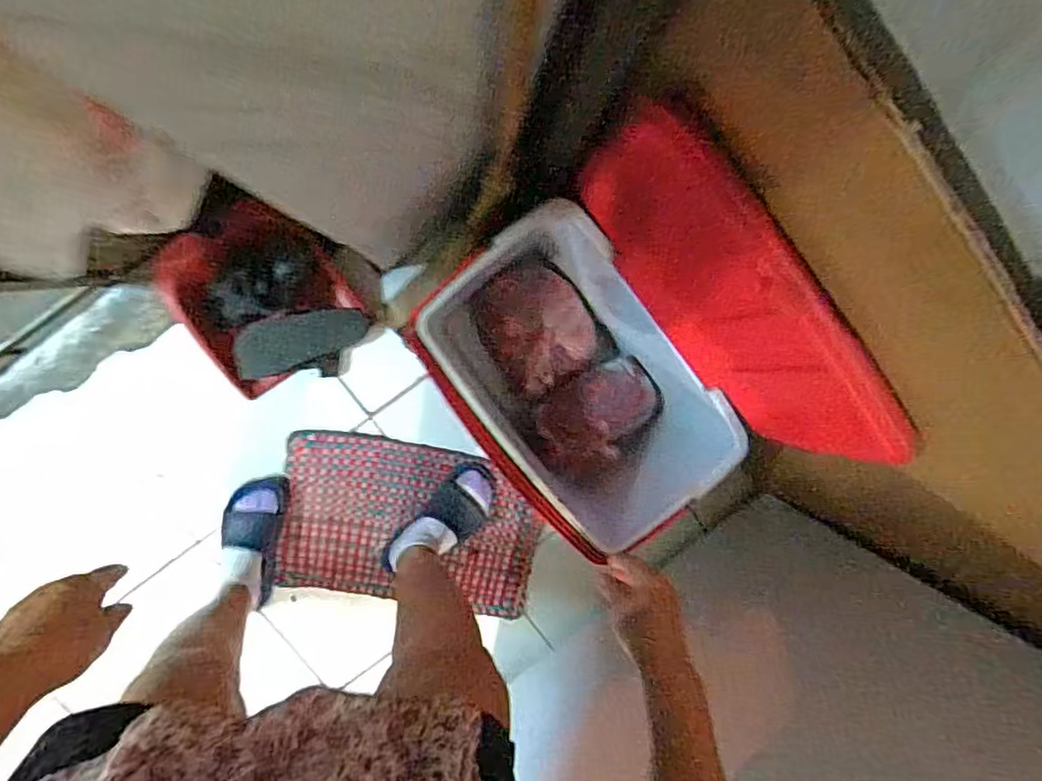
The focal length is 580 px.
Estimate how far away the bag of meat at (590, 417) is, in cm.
98.1
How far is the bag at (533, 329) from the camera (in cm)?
98.7
